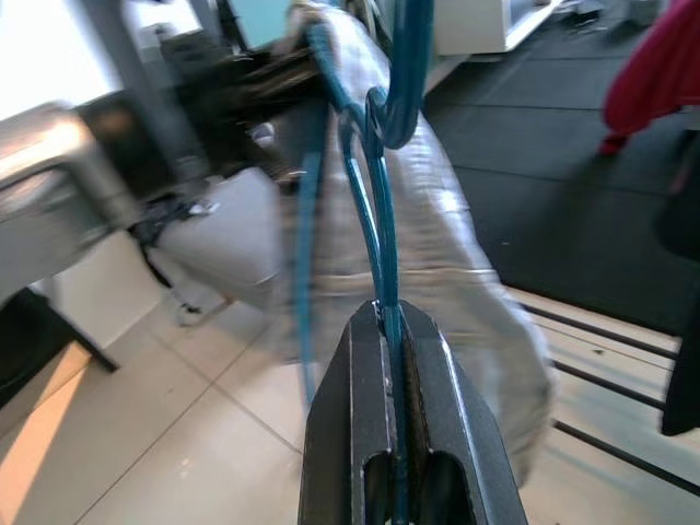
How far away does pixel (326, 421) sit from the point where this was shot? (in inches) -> 3
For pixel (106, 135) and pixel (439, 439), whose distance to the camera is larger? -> pixel (106, 135)
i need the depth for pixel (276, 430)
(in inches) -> 39
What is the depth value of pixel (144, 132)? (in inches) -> 7
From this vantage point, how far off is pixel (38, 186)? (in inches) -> 7
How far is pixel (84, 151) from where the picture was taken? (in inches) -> 7
